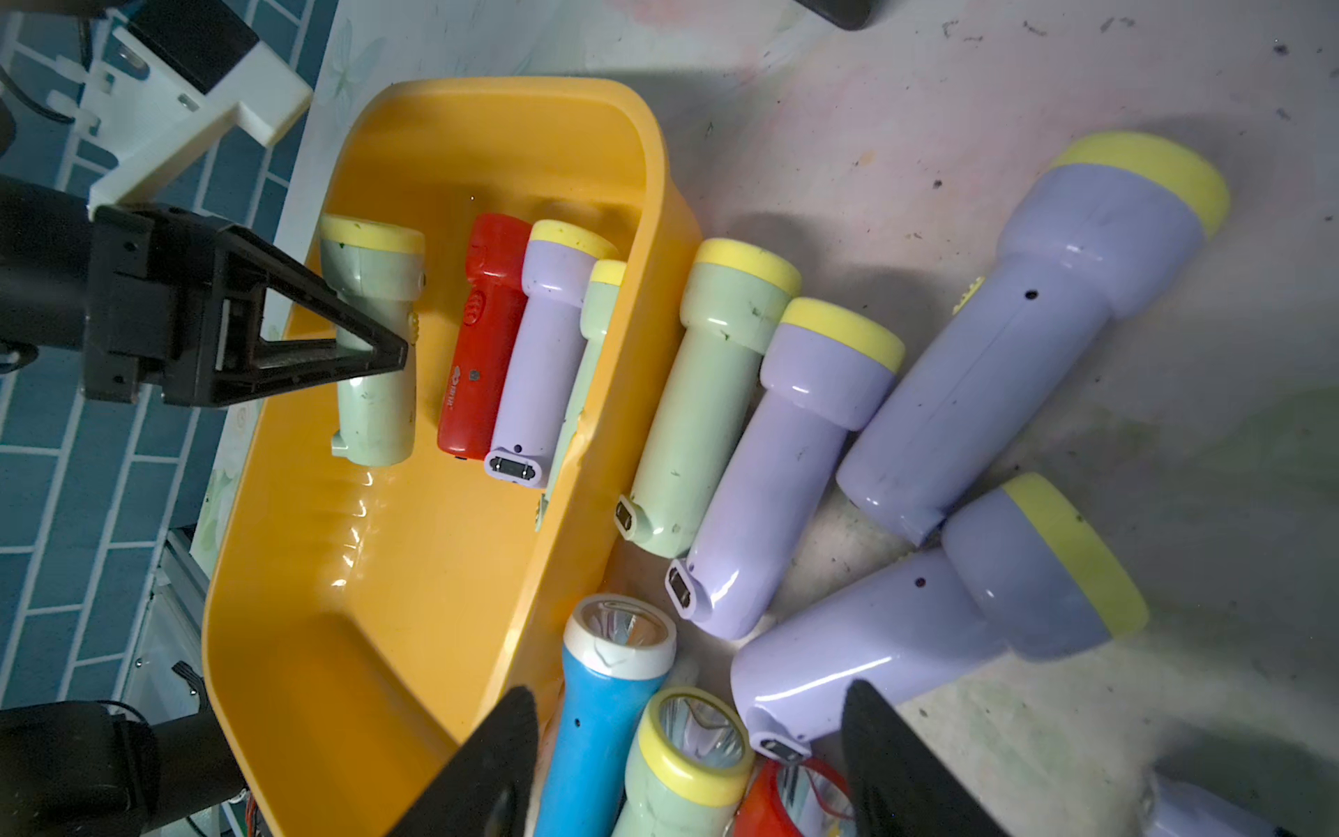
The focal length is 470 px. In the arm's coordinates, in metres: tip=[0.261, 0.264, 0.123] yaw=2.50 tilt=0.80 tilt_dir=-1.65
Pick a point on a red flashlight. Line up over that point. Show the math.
Red flashlight: at (499, 236)
Where the gripper would land: (792, 630)
Error right in the picture ≈ -0.136 m
Error up in the picture ≈ 0.168 m
Picture right, in the arm's axes = (cos(yaw), sin(yaw)) = (cos(2.50), sin(2.50)) = (-0.801, 0.598)
Picture up, in the arm's axes = (-sin(yaw), cos(yaw)) = (-0.598, -0.801)
Move = error right × picture right + error up × picture up = -0.136 × (-0.801, 0.598) + 0.168 × (-0.598, -0.801) = (0.008, -0.216) m
New position = tip + move = (0.261, 0.264) + (0.008, -0.216) = (0.269, 0.048) m
Length of the move = √(0.008² + (-0.216)²) = 0.216 m
Lined up before moving (within 0.02 m)? 0.216 ≥ 0.02, so no
